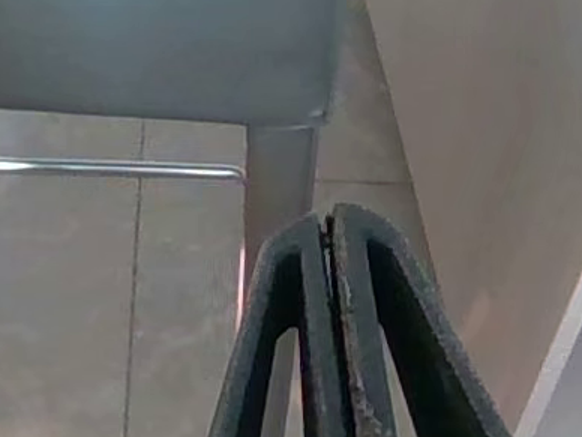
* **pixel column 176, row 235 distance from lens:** 50.7 inches
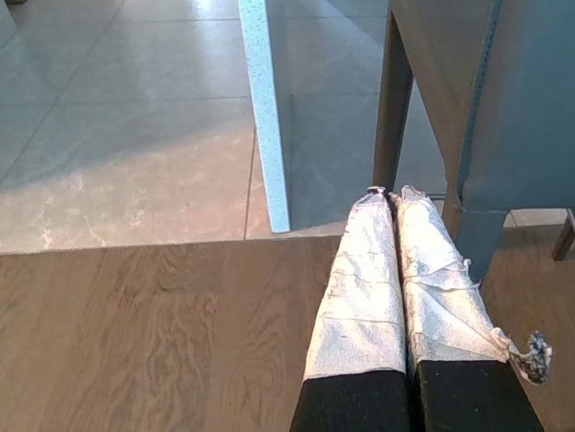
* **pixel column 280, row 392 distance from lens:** 32.0 inches
